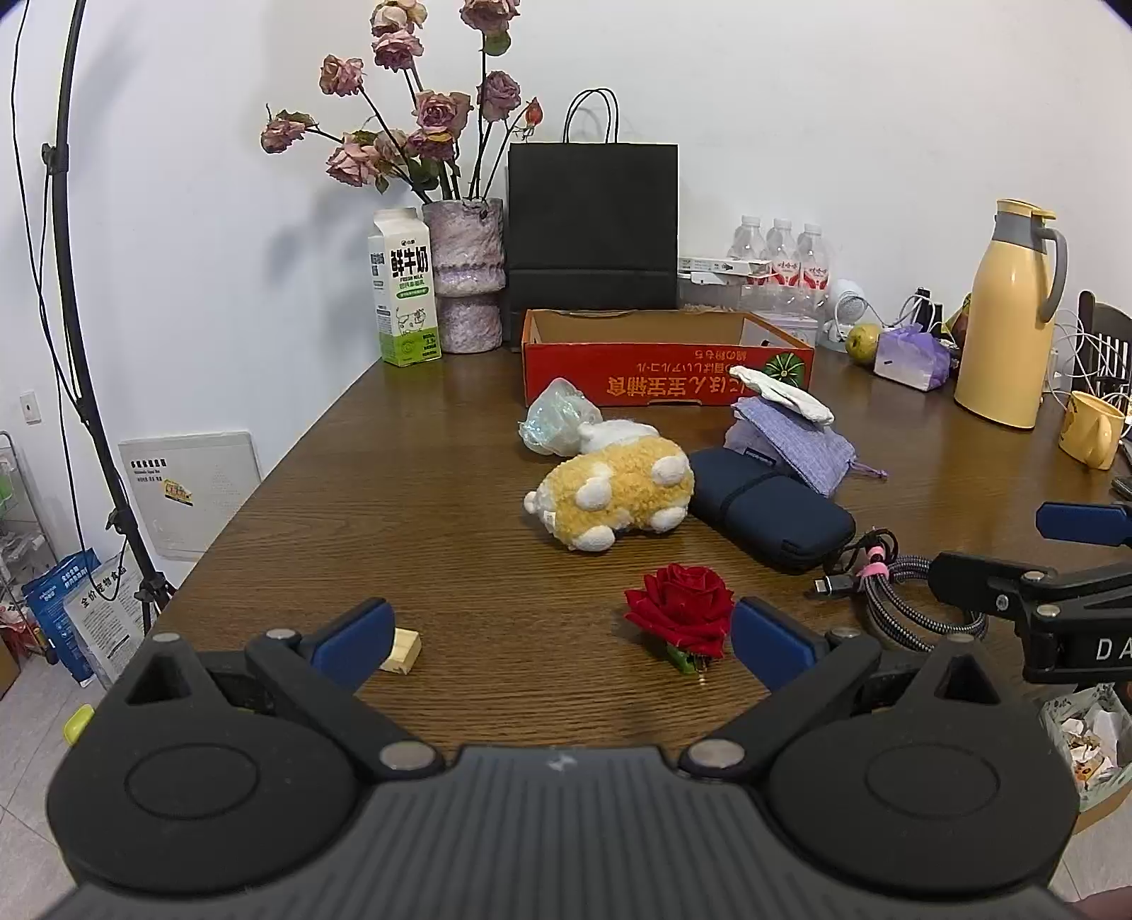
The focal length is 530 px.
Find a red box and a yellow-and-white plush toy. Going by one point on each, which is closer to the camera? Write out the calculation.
Red box: pixel (634, 356), depth ≈ 54.0 cm
Yellow-and-white plush toy: pixel (634, 477), depth ≈ 32.5 cm
Compare the depths: 32.5 < 54.0
Answer: yellow-and-white plush toy
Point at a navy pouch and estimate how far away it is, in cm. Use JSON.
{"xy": [792, 529], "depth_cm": 30.5}
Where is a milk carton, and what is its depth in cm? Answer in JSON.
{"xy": [398, 250], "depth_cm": 67.8}
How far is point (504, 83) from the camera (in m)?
0.562
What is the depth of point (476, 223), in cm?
70.5
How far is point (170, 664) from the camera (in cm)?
7.0
